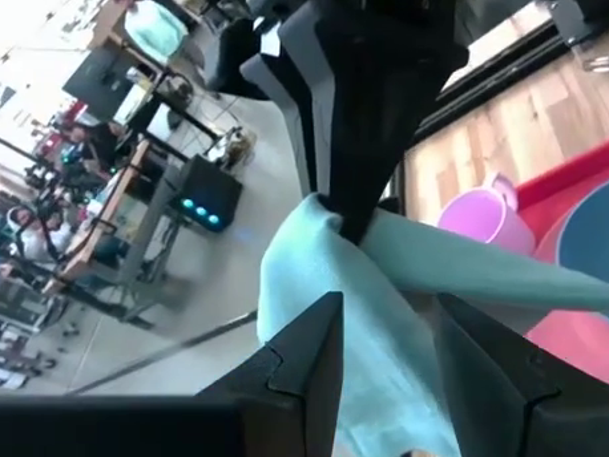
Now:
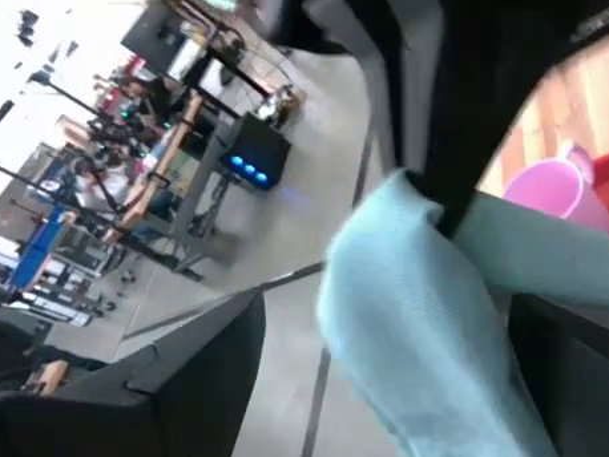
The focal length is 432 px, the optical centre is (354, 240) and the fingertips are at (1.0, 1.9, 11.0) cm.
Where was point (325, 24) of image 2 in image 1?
[253, 81]
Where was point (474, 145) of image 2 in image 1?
[371, 173]
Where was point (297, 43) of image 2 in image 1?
[237, 90]
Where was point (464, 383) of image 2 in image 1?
[377, 349]
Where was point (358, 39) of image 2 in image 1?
[279, 94]
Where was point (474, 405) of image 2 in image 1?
[389, 373]
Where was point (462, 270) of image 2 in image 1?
[362, 265]
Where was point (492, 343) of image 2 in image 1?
[403, 323]
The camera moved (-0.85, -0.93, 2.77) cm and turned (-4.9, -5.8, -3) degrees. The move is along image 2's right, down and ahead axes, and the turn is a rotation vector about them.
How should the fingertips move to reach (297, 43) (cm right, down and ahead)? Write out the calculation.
In image 1: (237, 90)
Lens distortion: small
With the camera's turn undone = (237, 90) rotated by (4.9, 5.8, 3) degrees = (289, 46)
Shift in x = 289 − 297 = -8 px, too small to triangulate
Depth by eye ≈ 17.4 cm
Right of the camera = (x − centre x) × depth ÷ focal length = (297 − 354) × 17.4 ÷ 432 = -2.3 cm
Down from the camera = (y − centre y) × depth ÷ focal length = (43 − 240) × 17.4 ÷ 432 = -7.9 cm
From the fingertips = (right, down, depth) − fingertips = (-2.3, -7.9, 17.4) − (1.0, 1.9, 11.0) = (-3.3, -9.8, 6.4) cm
Is that point where the fingertips would close? no
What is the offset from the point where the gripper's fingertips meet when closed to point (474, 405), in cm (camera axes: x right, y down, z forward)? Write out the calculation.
In image 1: (389, 373)
Lens distortion: small
With the camera's turn undone = (389, 373) rotated by (4.9, 5.8, 3) degrees = (426, 338)
Shift in y = 338 − 405 = -67 px
Pixels from centre = 338 − 240 = 98 px
Depth = (focal length × move down − pixels from centre × move ahead) ÷ shift = (432 × (-0.93) − 98 × 2.77) ÷ (-67) = (-401.76 − 271.46) ÷ (-67) = -673.22 ÷ (-67) = 10.0 cm
Right of the camera = (x − centre x) × depth ÷ focal length = (474 − 354) × 10.0 ÷ 432 = 2.8 cm
Down from the camera = (y − centre y) × depth ÷ focal length = (405 − 240) × 10.0 ÷ 432 = 3.8 cm
From the fingertips = (right, down, depth) − fingertips = (2.8, 3.8, 10.0) − (1.0, 1.9, 11.0) = (1.8, 1.9, -1.0) cm
Is that point where the fingertips would close? maybe
